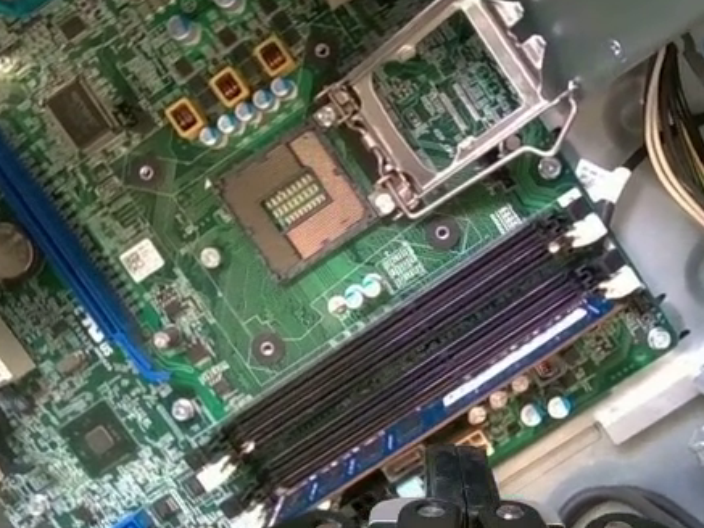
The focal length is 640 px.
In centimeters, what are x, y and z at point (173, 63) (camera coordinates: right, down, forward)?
(-6.2, -7.0, 22.7)

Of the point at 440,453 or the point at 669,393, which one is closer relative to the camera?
the point at 440,453

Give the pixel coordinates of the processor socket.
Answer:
(300, 206)

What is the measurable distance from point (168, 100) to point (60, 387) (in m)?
0.112

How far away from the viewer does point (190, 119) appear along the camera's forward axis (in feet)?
0.727

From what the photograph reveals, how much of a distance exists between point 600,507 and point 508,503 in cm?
14.2

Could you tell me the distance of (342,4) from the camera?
0.715 feet

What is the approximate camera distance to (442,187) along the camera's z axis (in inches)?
8.67

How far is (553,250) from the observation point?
8.39 inches

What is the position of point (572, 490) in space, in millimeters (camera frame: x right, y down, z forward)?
(86, 88, 240)

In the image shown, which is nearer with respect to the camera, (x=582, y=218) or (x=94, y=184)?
(x=582, y=218)

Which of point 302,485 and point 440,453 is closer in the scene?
point 440,453

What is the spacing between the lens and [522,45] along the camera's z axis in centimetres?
18.9

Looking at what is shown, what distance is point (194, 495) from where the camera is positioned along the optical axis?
9.49 inches

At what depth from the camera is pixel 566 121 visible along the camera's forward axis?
0.191 meters

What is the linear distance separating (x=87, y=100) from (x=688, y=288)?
226 mm

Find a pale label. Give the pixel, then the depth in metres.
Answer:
(517, 348), 0.205 metres

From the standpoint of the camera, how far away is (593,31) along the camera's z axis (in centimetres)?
15.3

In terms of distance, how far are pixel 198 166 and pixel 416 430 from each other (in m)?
0.118
